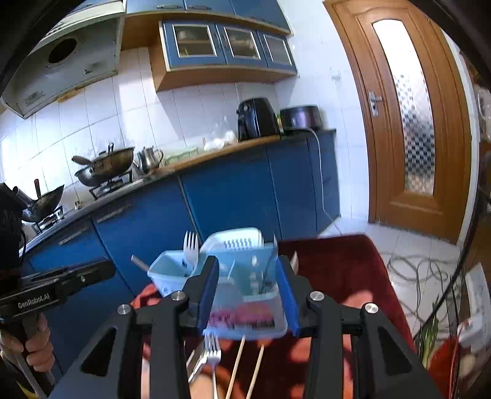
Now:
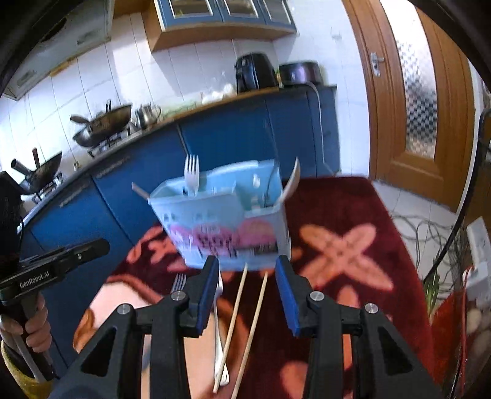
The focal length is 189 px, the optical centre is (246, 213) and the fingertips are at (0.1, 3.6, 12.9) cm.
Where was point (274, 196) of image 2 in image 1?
[272, 278]
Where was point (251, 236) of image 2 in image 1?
[249, 315]
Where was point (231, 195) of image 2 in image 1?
[230, 284]
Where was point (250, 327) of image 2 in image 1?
[248, 390]
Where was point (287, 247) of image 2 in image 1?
[283, 323]
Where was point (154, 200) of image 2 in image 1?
[153, 274]
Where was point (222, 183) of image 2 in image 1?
[221, 259]
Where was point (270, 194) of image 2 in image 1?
[268, 272]
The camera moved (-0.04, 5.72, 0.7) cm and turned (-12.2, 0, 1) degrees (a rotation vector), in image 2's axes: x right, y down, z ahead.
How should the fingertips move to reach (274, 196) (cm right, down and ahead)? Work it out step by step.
Same point in image 1: (272, 278)
Lens distortion: too large to triangulate
Depth by eye ~ 27.0 cm
Right of the camera = (x - centre x) * depth / focal length = (274 - 246) * 27.0 / 189 = 4.0 cm
Down from the camera = (y - centre y) * depth / focal length = (196 - 213) * 27.0 / 189 = -2.4 cm
From the fingertips = (right, down, depth) - fingertips = (4.0, -2.4, 27.0) - (0.1, 3.6, 12.9) = (3.9, -6.0, 14.1) cm
Is that point where the fingertips would close? no
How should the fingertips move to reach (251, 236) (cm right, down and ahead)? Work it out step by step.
Same point in image 1: (249, 315)
Lens distortion: too large to triangulate
Depth by eye ~ 24.9 cm
Right of the camera = (x - centre x) * depth / focal length = (251 - 246) * 24.9 / 189 = 0.7 cm
Down from the camera = (y - centre y) * depth / focal length = (236 - 213) * 24.9 / 189 = 3.0 cm
From the fingertips = (right, down, depth) - fingertips = (0.7, 3.0, 24.9) - (0.1, 3.6, 12.9) = (0.6, -0.6, 12.0) cm
Is that point where the fingertips would close? no
